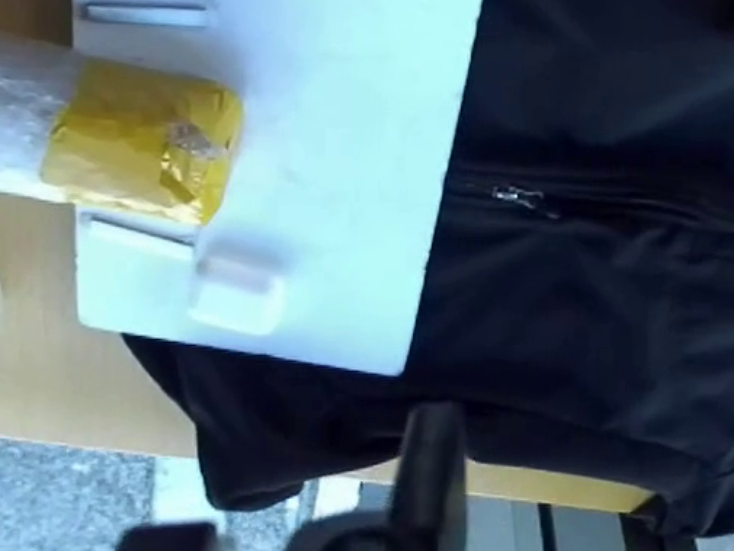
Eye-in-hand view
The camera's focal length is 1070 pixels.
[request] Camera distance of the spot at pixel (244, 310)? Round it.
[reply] Approximately 0.64 m.
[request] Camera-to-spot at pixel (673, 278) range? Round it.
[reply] Approximately 0.63 m.
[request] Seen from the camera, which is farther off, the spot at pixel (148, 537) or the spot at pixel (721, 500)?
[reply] The spot at pixel (721, 500).
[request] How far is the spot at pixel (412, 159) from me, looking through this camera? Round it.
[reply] Approximately 0.60 m.
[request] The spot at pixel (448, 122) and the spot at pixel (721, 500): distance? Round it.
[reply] Approximately 0.33 m.
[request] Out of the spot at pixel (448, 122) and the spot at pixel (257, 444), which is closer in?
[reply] The spot at pixel (448, 122).
